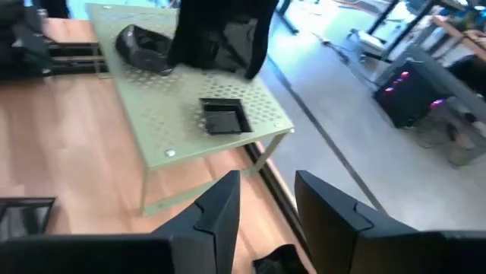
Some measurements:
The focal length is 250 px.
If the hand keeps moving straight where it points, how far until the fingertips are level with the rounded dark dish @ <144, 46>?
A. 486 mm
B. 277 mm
B
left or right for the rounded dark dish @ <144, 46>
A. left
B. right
A
